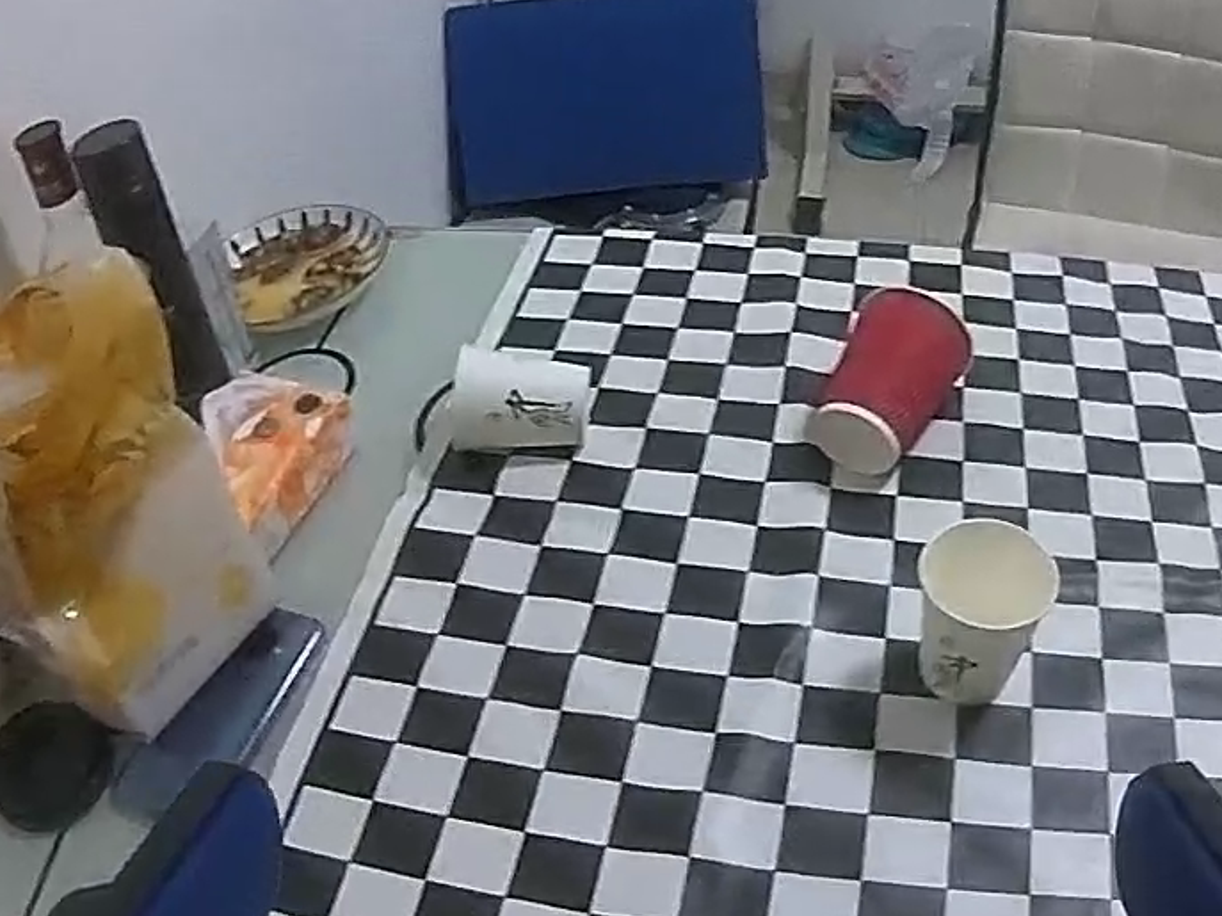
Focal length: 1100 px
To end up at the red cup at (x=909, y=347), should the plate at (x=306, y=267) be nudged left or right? Right.
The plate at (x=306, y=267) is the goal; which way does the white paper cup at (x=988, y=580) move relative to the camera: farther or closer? Farther.
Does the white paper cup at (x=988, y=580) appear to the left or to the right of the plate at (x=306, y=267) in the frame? Right.
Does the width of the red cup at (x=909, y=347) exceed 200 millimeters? No.
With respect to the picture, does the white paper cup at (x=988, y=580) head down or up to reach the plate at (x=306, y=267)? Up.
